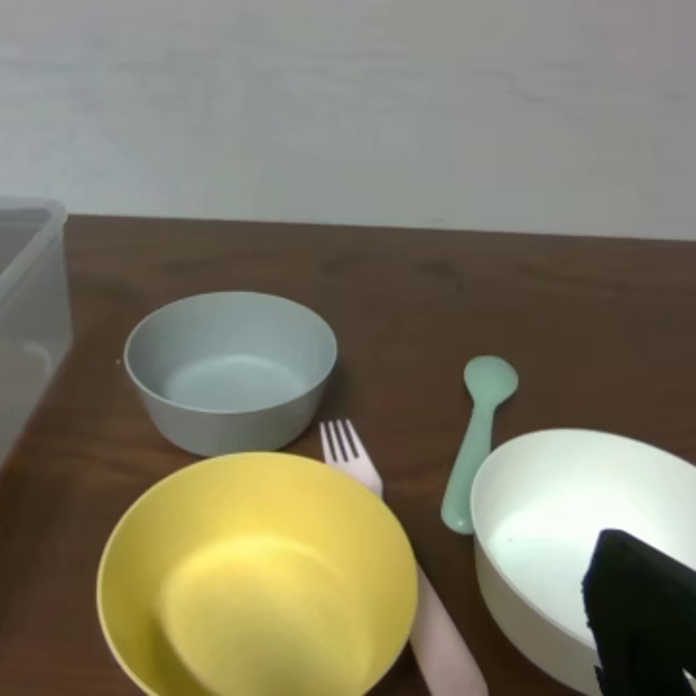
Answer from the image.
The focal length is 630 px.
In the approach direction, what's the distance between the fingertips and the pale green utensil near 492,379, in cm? about 27.1 cm
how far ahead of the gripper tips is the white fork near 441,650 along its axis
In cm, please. about 10.4 cm
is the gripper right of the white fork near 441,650 no
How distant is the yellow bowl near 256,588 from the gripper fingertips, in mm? about 191 mm
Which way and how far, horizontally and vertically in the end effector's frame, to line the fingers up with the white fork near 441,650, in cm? right: 6.4 cm, down: 14.2 cm
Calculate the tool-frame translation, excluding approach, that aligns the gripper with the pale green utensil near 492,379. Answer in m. right: 0.129 m, down: 0.108 m
